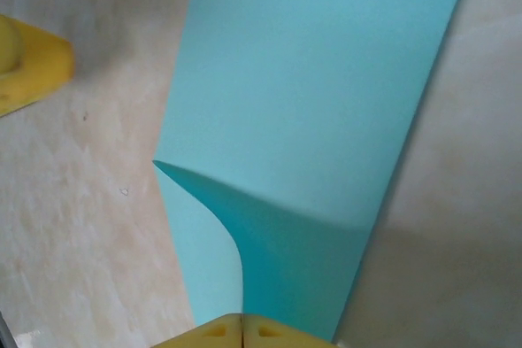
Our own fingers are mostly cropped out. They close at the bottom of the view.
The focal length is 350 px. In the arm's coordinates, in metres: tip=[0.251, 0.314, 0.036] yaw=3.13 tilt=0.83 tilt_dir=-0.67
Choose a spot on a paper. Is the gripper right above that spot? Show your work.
Paper: at (298, 82)
Spot straight below the gripper: (288, 312)
Gap right in the picture ~ 0.005 m
Gap up in the picture ~ 0.072 m
Picture right, in the arm's axes = (cos(yaw), sin(yaw)) = (cos(3.13), sin(3.13)) = (-1.000, 0.012)
Picture up, in the arm's axes = (-sin(yaw), cos(yaw)) = (-0.012, -1.000)
Move = gap right * picture right + gap up * picture up = 0.005 * (-1.000, 0.012) + 0.072 * (-0.012, -1.000) = (-0.006, -0.072) m
Goal = tip + move = (0.251, 0.314) + (-0.006, -0.072) = (0.245, 0.242) m
Distance to move = sqrt((-0.006)**2 + (-0.072)**2) = 0.072 m
Lined up (within 0.02 m)? 0.072 >= 0.02, so no
